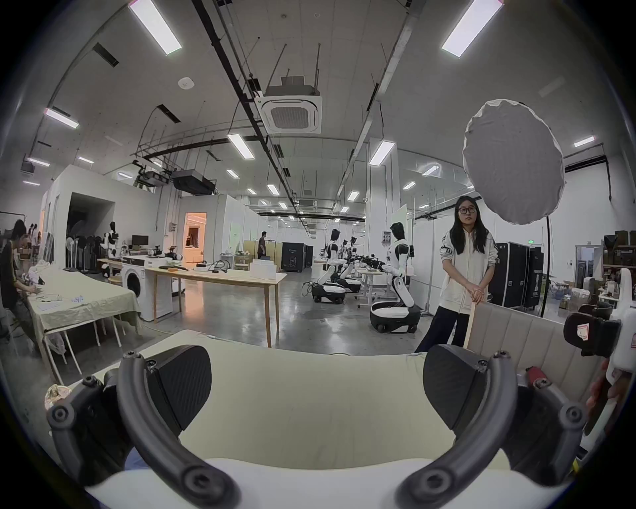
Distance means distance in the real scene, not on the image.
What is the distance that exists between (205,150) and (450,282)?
8.181 meters

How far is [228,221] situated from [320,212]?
3.963 meters

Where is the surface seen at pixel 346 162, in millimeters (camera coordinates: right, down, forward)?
(1128, -3690, 6861)

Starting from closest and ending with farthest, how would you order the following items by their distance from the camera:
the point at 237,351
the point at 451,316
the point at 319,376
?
the point at 319,376 < the point at 237,351 < the point at 451,316

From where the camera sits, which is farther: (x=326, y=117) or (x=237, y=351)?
(x=326, y=117)

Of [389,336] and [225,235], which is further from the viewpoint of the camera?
[225,235]

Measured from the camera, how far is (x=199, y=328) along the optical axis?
2016 mm

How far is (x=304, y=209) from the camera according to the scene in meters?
8.480

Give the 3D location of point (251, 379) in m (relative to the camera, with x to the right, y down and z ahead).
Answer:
(-0.307, 0.575, 0.715)

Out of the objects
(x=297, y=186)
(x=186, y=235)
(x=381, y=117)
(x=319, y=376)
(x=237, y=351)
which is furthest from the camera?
(x=297, y=186)

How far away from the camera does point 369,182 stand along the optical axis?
19.521ft

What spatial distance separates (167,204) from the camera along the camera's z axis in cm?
553.4

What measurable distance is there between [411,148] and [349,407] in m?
7.601

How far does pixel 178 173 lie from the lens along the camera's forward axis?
4885 millimetres

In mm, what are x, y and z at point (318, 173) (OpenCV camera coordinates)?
(-5, -3596, 7816)

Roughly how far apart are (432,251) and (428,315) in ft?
4.004

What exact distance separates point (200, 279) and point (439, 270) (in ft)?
11.733

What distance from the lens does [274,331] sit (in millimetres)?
2333

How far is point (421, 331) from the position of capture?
2.346 metres

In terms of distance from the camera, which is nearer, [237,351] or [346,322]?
[237,351]

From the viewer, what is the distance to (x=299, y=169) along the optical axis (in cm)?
782.4

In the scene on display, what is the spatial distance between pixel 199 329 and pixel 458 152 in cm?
869.5

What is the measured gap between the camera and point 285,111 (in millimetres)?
2424
